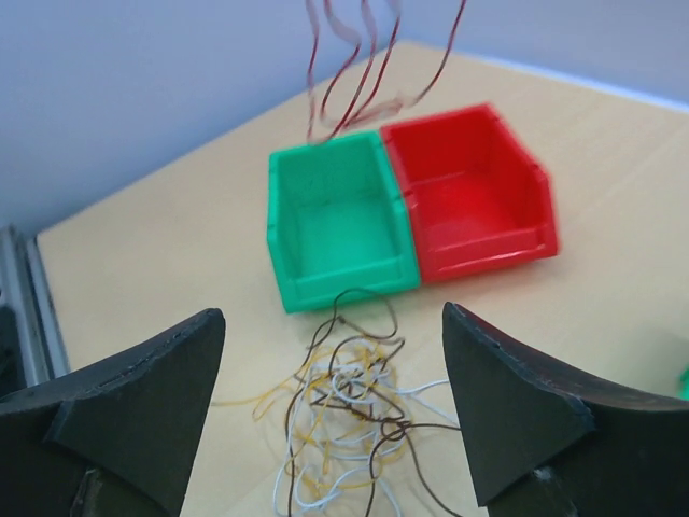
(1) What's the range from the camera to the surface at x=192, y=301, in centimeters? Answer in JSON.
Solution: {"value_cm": 44.7}
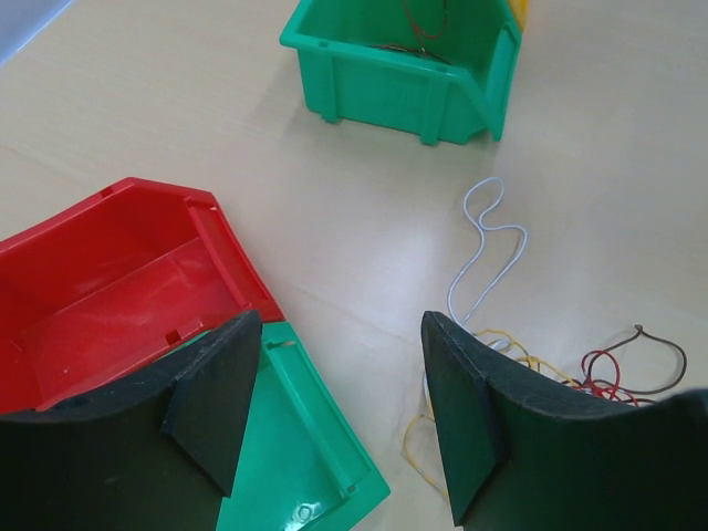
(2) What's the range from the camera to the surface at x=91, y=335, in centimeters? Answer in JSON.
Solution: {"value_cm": 30.9}
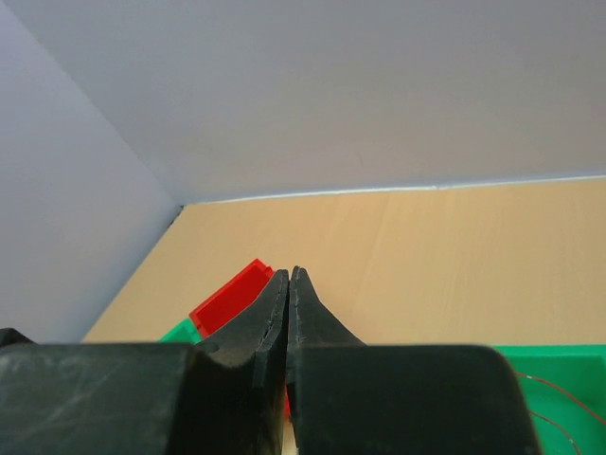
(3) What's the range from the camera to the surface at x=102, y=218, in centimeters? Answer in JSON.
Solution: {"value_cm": 75.9}
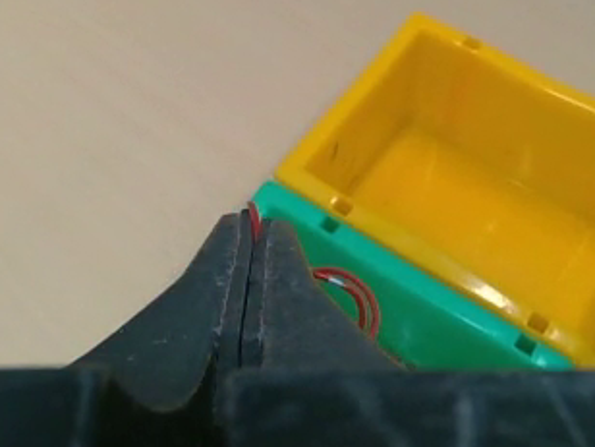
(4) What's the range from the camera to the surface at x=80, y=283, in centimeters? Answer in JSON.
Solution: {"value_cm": 38.8}
